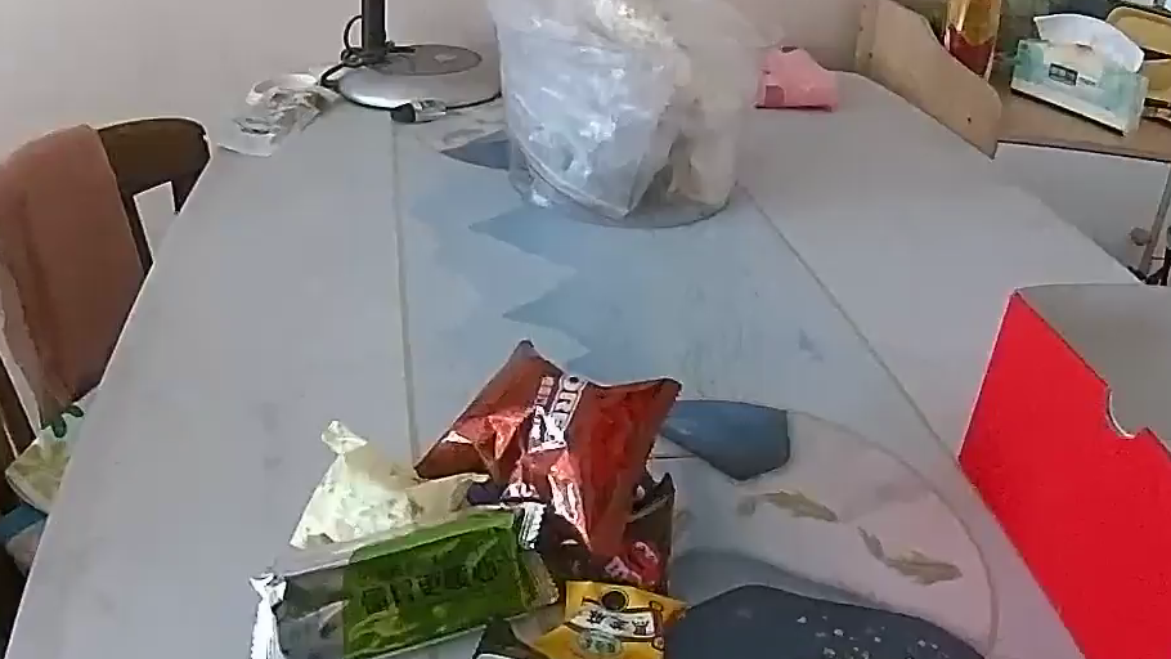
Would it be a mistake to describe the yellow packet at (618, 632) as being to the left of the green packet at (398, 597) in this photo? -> yes
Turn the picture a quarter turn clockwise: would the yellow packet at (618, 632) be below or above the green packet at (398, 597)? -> below
